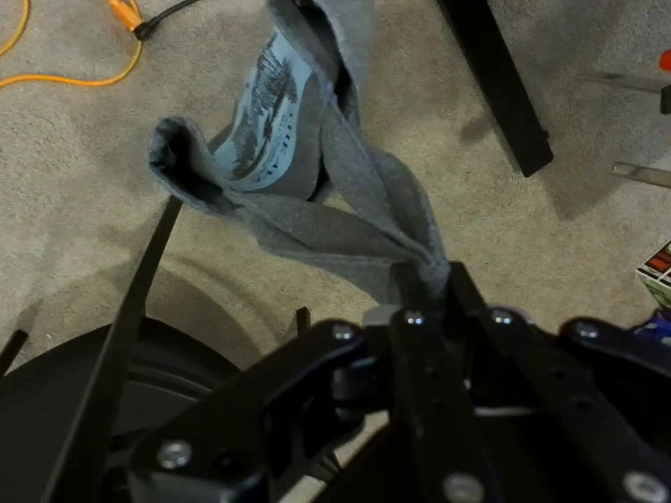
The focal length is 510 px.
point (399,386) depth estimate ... 3.8 inches
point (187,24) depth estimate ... 38.4 inches
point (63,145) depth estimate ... 39.6 inches
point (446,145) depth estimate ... 46.1 inches
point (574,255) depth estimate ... 53.4 inches
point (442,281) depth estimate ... 6.2 inches
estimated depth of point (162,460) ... 3.2 inches
